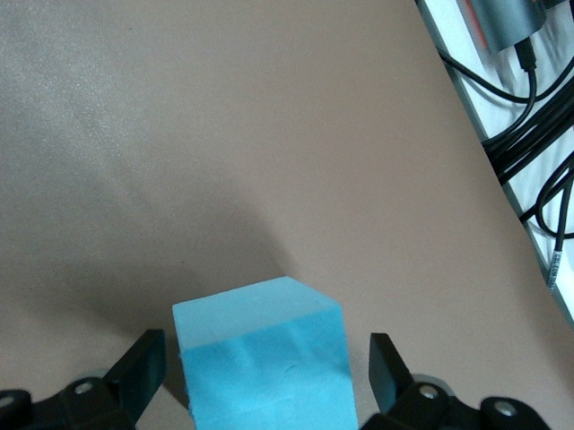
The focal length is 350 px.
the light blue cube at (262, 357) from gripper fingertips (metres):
0.045
